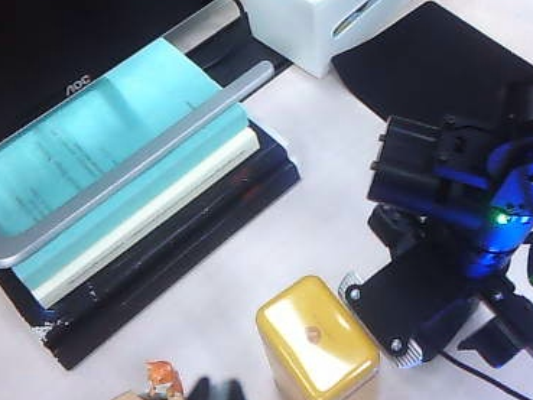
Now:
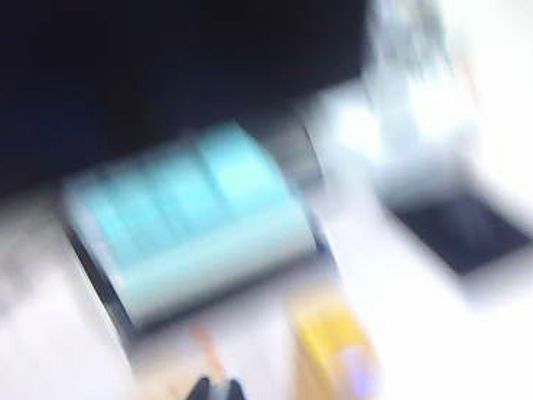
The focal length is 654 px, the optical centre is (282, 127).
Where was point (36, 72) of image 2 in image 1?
out of view
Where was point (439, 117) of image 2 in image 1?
out of view
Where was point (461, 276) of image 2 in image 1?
hidden
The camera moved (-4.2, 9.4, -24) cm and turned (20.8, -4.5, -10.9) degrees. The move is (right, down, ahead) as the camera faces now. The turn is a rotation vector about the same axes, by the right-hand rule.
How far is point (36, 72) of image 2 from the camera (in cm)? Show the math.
Match in image 1: out of view, so can't triangulate
Depth ≈ 63.1 cm
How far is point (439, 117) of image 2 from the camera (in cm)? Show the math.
Match in image 1: out of view, so can't triangulate
Depth ≈ 100.7 cm
